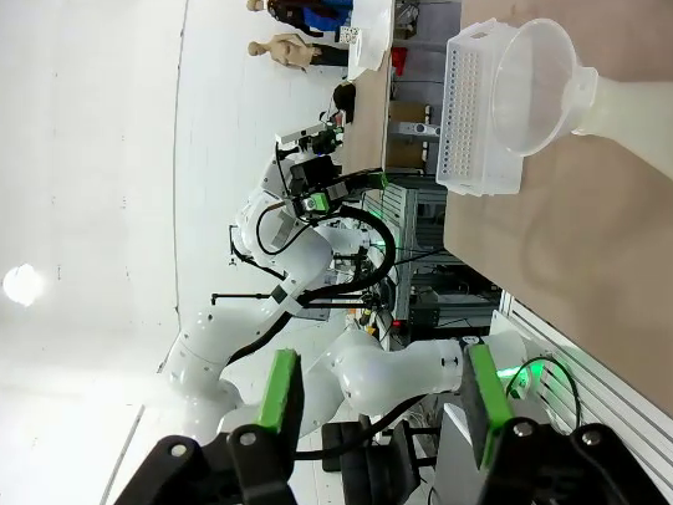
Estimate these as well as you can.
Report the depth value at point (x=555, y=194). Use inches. 23.0 inches
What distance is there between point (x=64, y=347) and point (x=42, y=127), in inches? 93.5 inches
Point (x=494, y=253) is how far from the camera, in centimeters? 76.8 centimeters
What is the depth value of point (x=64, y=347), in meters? 4.314 meters
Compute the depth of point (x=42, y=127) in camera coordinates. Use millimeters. 3822 millimeters
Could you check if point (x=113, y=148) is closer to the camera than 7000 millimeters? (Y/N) Y
